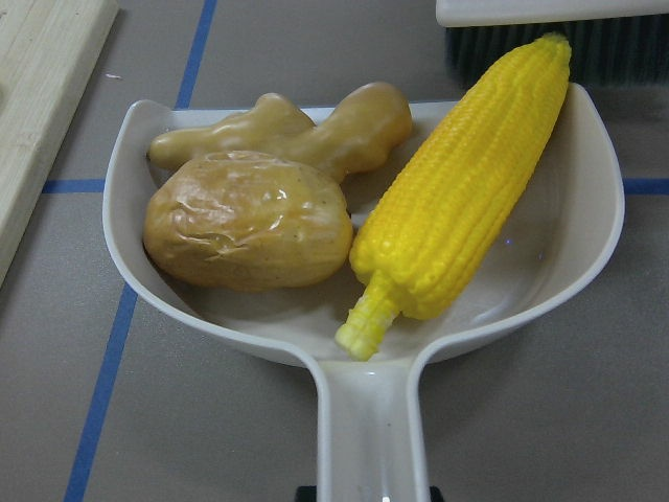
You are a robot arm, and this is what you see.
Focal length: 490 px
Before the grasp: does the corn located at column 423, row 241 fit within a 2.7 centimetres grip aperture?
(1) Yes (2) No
(2) No
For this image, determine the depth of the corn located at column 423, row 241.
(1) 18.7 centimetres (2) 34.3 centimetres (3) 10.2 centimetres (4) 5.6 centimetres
(1) 18.7 centimetres
